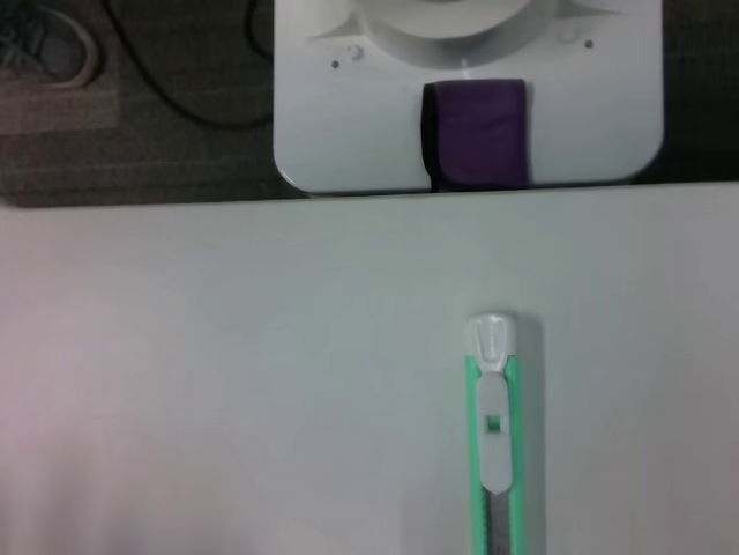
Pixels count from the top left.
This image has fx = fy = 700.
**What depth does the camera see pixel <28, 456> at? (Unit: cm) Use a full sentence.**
The range from the camera to pixel <28, 456> is 25.4 centimetres.

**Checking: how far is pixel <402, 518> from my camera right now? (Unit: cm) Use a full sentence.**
Pixel <402, 518> is at a depth of 22.6 centimetres.

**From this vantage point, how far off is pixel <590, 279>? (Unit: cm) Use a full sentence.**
The range from the camera to pixel <590, 279> is 21.7 centimetres.

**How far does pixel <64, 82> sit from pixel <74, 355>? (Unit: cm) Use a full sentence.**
The straight-line distance between pixel <74, 355> and pixel <64, 82> is 107.2 centimetres.

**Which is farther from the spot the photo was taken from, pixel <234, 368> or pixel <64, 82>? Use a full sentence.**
Between pixel <234, 368> and pixel <64, 82>, the greater distance from the camera belongs to pixel <64, 82>.

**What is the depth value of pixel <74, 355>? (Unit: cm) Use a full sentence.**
The range from the camera to pixel <74, 355> is 25.2 centimetres.

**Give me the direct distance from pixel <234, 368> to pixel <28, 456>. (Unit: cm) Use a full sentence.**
In the real scene, pixel <234, 368> and pixel <28, 456> are separated by 8.4 centimetres, point to point.

